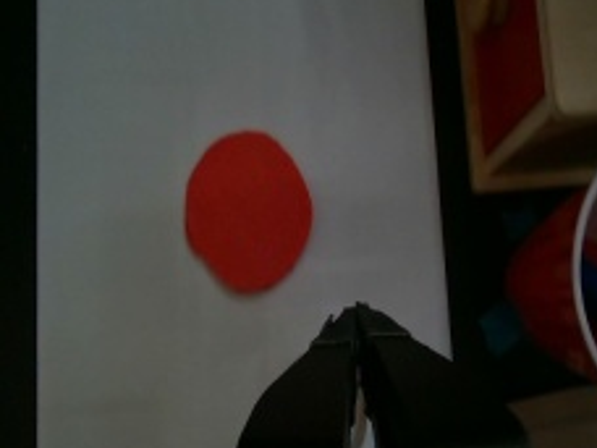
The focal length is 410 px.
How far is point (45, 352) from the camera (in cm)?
27.3
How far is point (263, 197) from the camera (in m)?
0.287
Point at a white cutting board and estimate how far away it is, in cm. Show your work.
Location: (153, 373)
Endpoints: (40, 277), (443, 277)
Size in the image = 443 - 40 = 403 px
Actual size ≈ 28.0 cm
Depth = focal length * actual size / size in the image = 410 * 28.0 / 403 = 28.5 cm
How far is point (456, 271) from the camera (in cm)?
29.3
